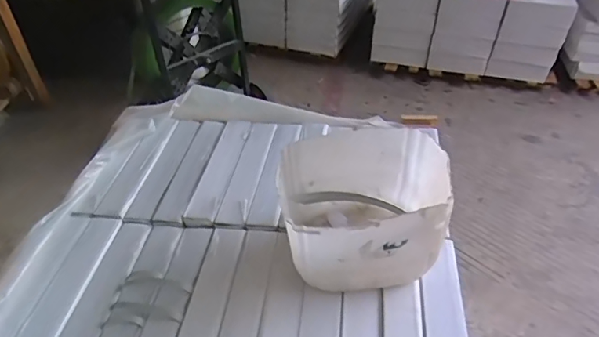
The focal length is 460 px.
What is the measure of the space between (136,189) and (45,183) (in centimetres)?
153.7

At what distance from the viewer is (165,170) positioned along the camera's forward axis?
968 mm

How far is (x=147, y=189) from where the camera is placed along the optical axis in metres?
0.935

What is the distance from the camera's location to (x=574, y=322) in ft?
4.888

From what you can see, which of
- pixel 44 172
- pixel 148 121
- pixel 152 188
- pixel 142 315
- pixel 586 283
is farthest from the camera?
pixel 44 172

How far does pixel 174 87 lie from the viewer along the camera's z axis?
218.0 cm

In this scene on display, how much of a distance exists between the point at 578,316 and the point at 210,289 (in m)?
1.347

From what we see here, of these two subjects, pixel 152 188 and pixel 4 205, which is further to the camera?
pixel 4 205

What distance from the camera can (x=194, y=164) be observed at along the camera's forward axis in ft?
3.162

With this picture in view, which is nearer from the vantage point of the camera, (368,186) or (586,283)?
(368,186)

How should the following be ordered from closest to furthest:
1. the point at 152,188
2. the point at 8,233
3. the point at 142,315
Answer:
the point at 142,315, the point at 152,188, the point at 8,233

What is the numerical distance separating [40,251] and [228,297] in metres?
0.349

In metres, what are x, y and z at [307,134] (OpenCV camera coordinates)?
(0.019, -0.080, 1.072)

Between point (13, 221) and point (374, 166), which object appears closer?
point (374, 166)

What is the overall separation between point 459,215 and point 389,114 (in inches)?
37.71

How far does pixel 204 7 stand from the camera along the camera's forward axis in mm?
2298

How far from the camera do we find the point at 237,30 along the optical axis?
222.9cm

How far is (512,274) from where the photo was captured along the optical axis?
5.397 feet

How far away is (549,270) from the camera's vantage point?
165.4cm

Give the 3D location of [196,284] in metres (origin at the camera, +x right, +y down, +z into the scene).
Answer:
(-0.168, 0.188, 0.745)

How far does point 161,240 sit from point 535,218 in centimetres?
162.7

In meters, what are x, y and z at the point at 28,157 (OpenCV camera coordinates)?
(-1.411, -0.059, 2.387)

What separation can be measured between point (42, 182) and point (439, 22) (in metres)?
2.279
